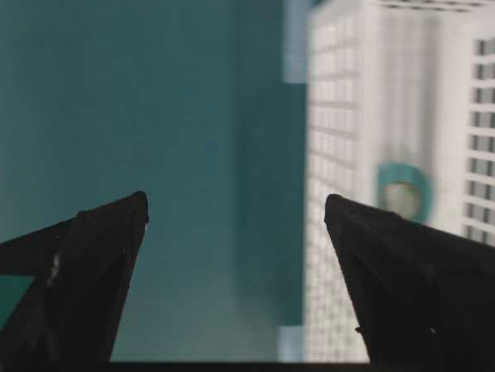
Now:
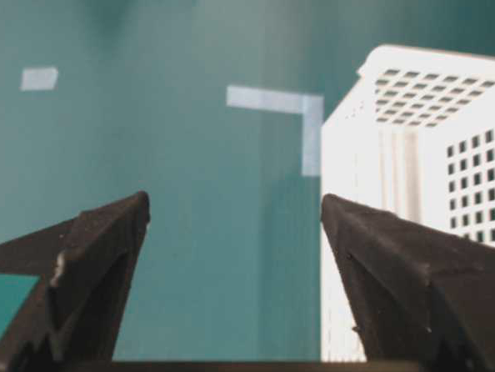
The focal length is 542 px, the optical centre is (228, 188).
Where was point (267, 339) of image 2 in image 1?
[237, 283]
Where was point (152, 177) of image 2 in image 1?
[87, 97]
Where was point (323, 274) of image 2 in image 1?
[304, 210]
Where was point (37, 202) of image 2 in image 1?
out of view
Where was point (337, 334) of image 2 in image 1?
[314, 289]
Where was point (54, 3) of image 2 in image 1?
out of view
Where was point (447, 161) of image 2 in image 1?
[476, 60]
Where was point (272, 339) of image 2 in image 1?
[242, 281]
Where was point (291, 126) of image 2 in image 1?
[270, 12]
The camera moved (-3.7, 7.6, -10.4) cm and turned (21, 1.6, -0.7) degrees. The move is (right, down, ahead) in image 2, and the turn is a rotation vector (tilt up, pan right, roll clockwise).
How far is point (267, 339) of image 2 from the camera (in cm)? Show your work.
Match in image 1: (237, 283)
Lens distortion: small
Corrected for the turn = (237, 283) rotated by (-21, -1.6, 0.7) degrees = (219, 513)
Disparity in y = 513 - 339 = 174 px
Pixels from centre = 513 - 188 = 325 px
Depth = (focal length · move down - pixels from centre · move ahead) / disparity = (542 · 7.6 - 325 · (-10.4)) / 174 = (4119.2 - (-3380)) / 174 = 7499.2 / 174 = 43.1 cm
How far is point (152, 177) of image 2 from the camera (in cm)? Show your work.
Match in image 1: (87, 97)
Lens distortion: small
Corrected for the turn = (87, 97) rotated by (-21, -1.6, 0.7) degrees = (70, 296)
Disparity in y = 296 - 177 = 119 px
Pixels from centre = 296 - 188 = 108 px
Depth = (focal length · move down - pixels from centre · move ahead) / disparity = (542 · 7.6 - 108 · (-10.4)) / 119 = (4119.2 - (-1123.2)) / 119 = 5242.4 / 119 = 44.1 cm
